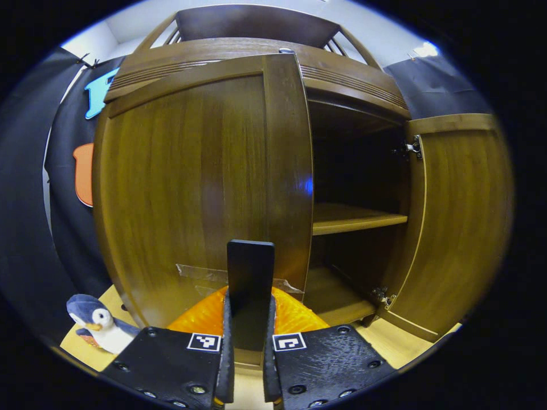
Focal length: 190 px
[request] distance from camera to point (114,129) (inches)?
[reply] 6 in
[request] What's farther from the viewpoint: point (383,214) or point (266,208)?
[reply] Point (383,214)
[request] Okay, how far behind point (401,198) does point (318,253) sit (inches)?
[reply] 12 in
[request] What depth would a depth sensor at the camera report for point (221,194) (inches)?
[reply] 6 in
